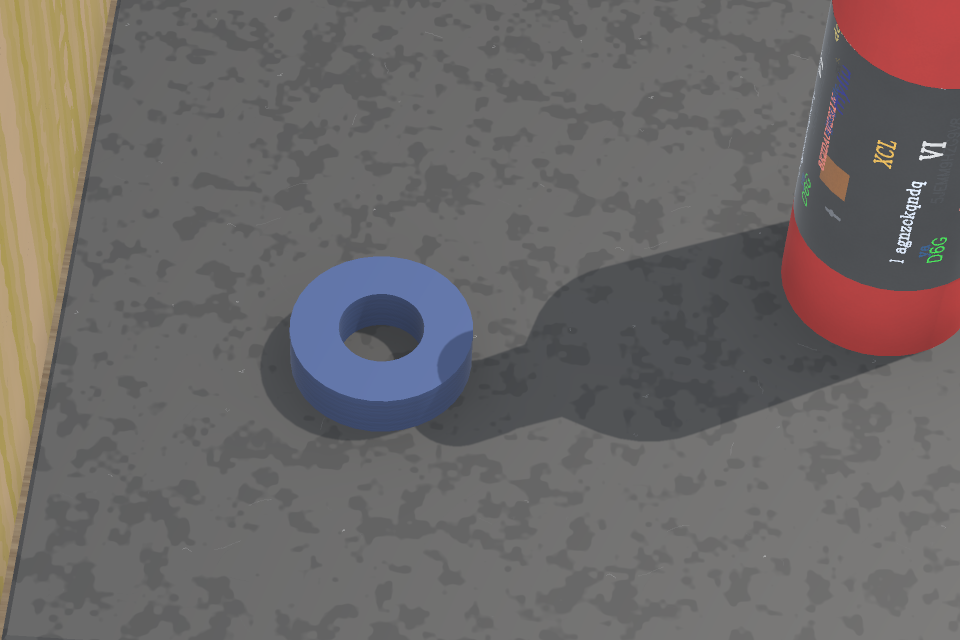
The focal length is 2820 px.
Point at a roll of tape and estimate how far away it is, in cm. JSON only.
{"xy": [381, 383], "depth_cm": 103.8}
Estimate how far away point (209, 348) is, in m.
1.069
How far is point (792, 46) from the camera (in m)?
1.177
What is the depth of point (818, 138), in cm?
102.0
